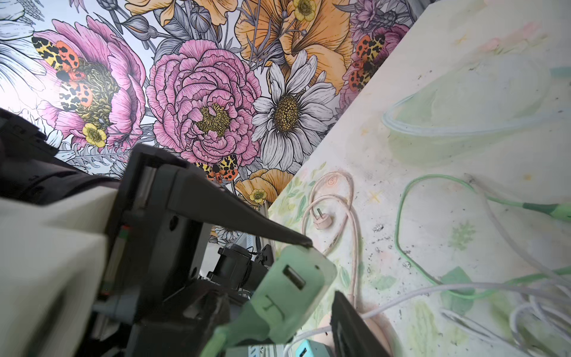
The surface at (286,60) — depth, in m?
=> 0.58 meters
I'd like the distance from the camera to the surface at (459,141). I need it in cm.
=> 29 centimeters
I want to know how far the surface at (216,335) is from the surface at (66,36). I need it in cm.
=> 75 centimeters
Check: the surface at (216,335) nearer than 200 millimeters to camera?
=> yes
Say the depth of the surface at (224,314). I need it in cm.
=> 8 centimeters
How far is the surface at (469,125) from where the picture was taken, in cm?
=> 29 centimeters
